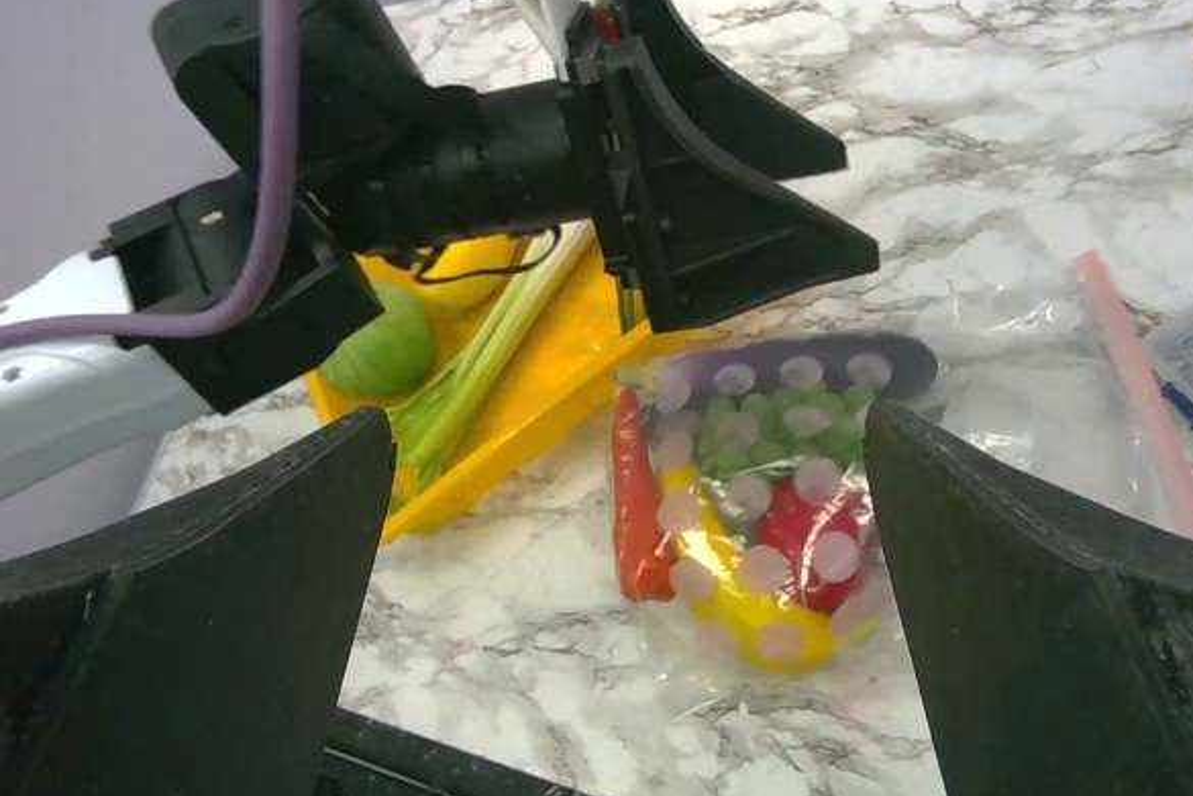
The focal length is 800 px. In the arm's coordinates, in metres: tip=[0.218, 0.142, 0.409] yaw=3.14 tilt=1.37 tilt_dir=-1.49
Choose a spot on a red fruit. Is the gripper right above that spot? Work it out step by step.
Red fruit: pixel (812, 527)
Spot straight below the gripper: (897, 637)
Error right in the image ≈ -0.026 m
Error up in the image ≈ 0.048 m
Image right, in the arm's axes = (cos(yaw), sin(yaw)) = (cos(3.14), sin(3.14)) = (-1.000, 0.002)
Image up, in the arm's axes = (-sin(yaw), cos(yaw)) = (-0.002, -1.000)
Move = error right * image right + error up * image up = -0.026 * (-1.000, 0.002) + 0.048 * (-0.002, -1.000) = (0.026, -0.048) m
New position = tip + move = (0.218, 0.142) + (0.026, -0.048) = (0.244, 0.094) m
Distance to move = sqrt(0.026^2 + (-0.048)^2) = 0.055 m
Lined up (within 0.02 m)? 0.055 >= 0.02, so no
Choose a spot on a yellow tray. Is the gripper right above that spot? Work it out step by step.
Yellow tray: pixel (582, 376)
Spot straight below the gripper: (897, 637)
Error right in the image ≈ -0.179 m
Error up in the image ≈ 0.173 m
Image right, in the arm's axes = (cos(yaw), sin(yaw)) = (cos(3.14), sin(3.14)) = (-1.000, 0.002)
Image up, in the arm's axes = (-sin(yaw), cos(yaw)) = (-0.002, -1.000)
Move = error right * image right + error up * image up = -0.179 * (-1.000, 0.002) + 0.173 * (-0.002, -1.000) = (0.179, -0.173) m
New position = tip + move = (0.218, 0.142) + (0.179, -0.173) = (0.397, -0.031) m
Distance to move = sqrt(0.179^2 + (-0.173)^2) = 0.249 m
Lined up (within 0.02 m)? 0.249 >= 0.02, so no
